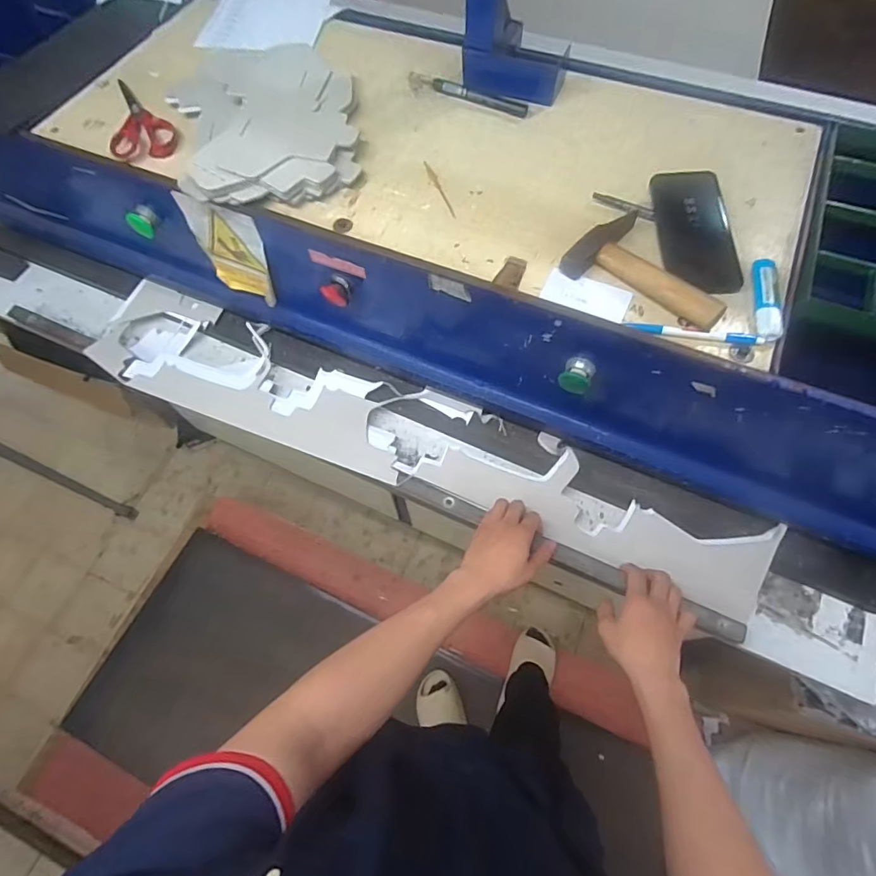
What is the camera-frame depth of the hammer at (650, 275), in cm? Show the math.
Edge pixels: (601, 223), (707, 331)
True size across the line of sight ≈ 16.5 cm
Apparent size = √((707 - 601)² + (331 - 223)²) = 151 px
Focal length ≈ 490 px
Distance from the camera = focal length × true size / apparent size = 490 × 16.5 / 151 = 53.5 cm
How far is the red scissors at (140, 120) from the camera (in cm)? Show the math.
Edge pixels: (121, 80), (121, 161)
True size across the line of sight ≈ 11.4 cm
Apparent size = 161 - 80 = 81 px
Distance from the camera = focal length × true size / apparent size = 490 × 11.4 / 81 = 69.0 cm
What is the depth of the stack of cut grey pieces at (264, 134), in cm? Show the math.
Edge pixels: (167, 101), (354, 101)
True size across the line of sight ≈ 25.4 cm
Apparent size = 354 - 167 = 187 px
Distance from the camera = focal length × true size / apparent size = 490 × 25.4 / 187 = 66.6 cm
